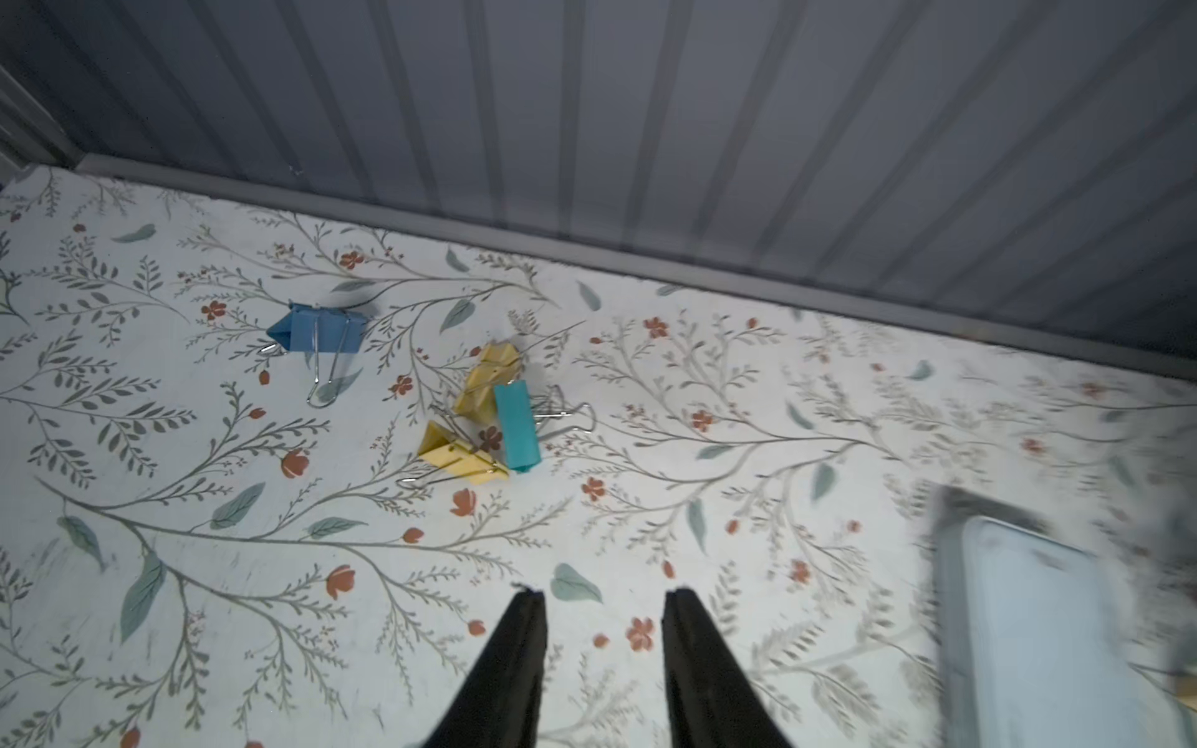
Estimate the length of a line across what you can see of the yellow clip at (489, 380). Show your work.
True size ~ 5.3 cm
Endpoints: (471, 419), (508, 343)
Apparent size = sqrt((508 - 471)**2 + (419 - 343)**2) = 85 px
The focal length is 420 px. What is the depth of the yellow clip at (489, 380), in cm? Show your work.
Depth = focal length * true size / apparent size = 420 * 5.3 / 85 = 26.2 cm
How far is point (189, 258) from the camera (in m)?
0.304
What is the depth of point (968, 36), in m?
0.217
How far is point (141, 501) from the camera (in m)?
0.238
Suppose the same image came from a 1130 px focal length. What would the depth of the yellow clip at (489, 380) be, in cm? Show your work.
Depth = focal length * true size / apparent size = 1130 * 5.3 / 85 = 70.5 cm
